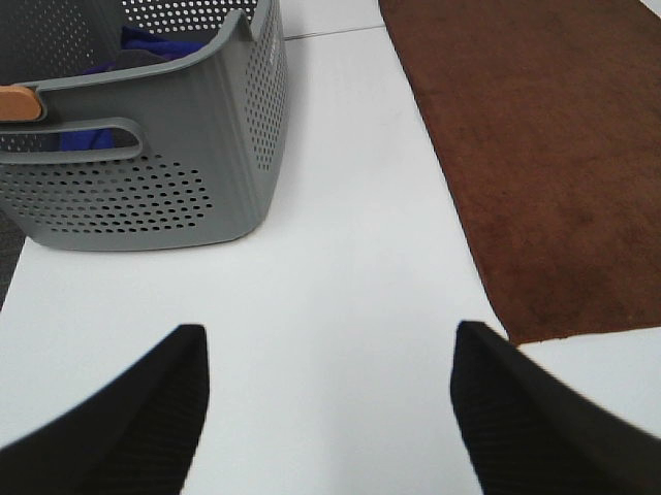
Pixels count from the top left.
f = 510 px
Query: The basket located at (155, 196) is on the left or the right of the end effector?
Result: Left.
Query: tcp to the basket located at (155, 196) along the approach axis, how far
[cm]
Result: ~29.0 centimeters.
